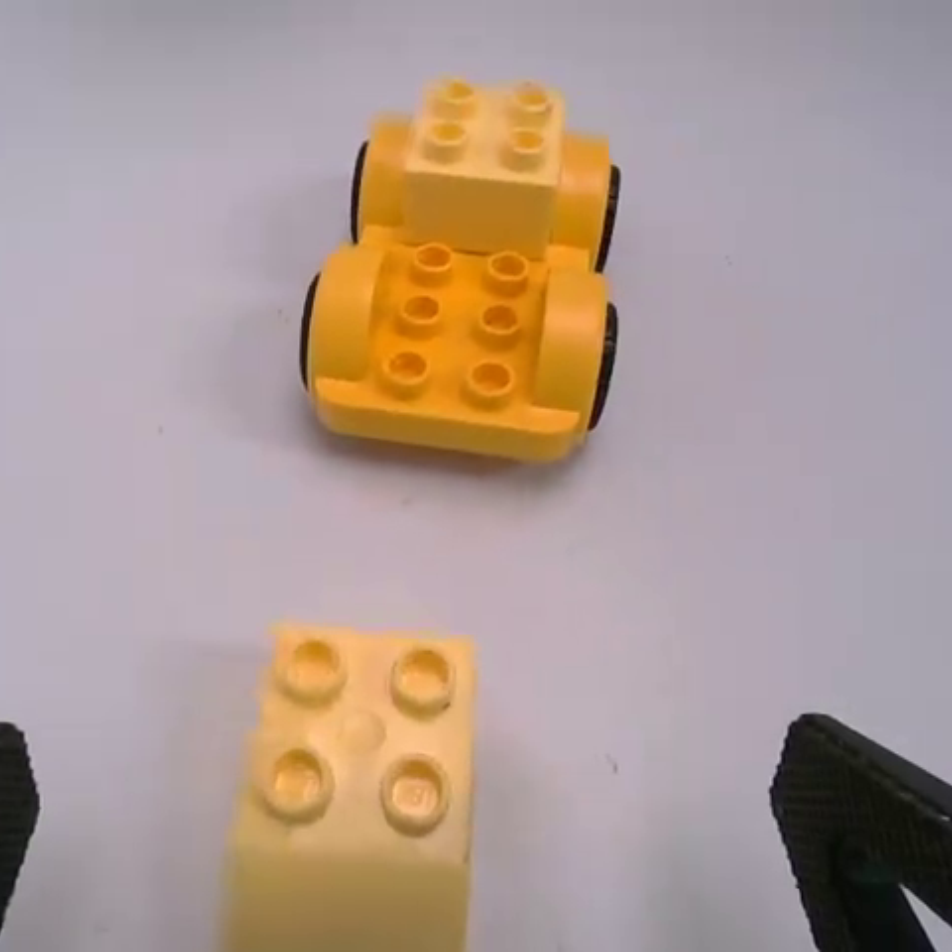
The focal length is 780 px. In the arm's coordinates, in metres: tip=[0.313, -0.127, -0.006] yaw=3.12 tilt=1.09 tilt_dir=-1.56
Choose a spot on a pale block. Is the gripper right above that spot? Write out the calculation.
Pale block: pixel (359, 794)
Going straight down, the gripper lands at: (410, 781)
Error right in the picture ≈ -0.007 m
Error up in the picture ≈ -0.001 m
Picture right, in the arm's axes = (cos(yaw), sin(yaw)) = (cos(3.12), sin(3.12)) = (-1.000, 0.022)
Picture up, in the arm's axes = (-sin(yaw), cos(yaw)) = (-0.022, -1.000)
Move = error right × picture right + error up × picture up = -0.007 × (-1.000, 0.022) + (-0.001) × (-0.022, -1.000) = (0.007, 0.001) m
Target = tip + move = (0.313, -0.127) + (0.007, 0.001) = (0.320, -0.126) m
Distance to move = √(0.007² + 0.001²) = 0.007 m
Lined up (within 0.02 m)? 0.007 < 0.02, so yes
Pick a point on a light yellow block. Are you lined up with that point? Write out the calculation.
Light yellow block: pixel (486, 169)
Going straight down, the gripper lands at: (410, 781)
Error right in the picture ≈ 0.017 m
Error up in the picture ≈ 0.115 m
Picture right, in the arm's axes = (cos(yaw), sin(yaw)) = (cos(3.12), sin(3.12)) = (-1.000, 0.022)
Picture up, in the arm's axes = (-sin(yaw), cos(yaw)) = (-0.022, -1.000)
Move = error right × picture right + error up × picture up = 0.017 × (-1.000, 0.022) + 0.115 × (-0.022, -1.000) = (-0.020, -0.115) m
Target = tip + move = (0.313, -0.127) + (-0.020, -0.115) = (0.293, -0.242) m
Distance to move = √((-0.020)² + (-0.115)²) = 0.117 m
Lined up (within 0.02 m)? 0.117 ≥ 0.02, so no
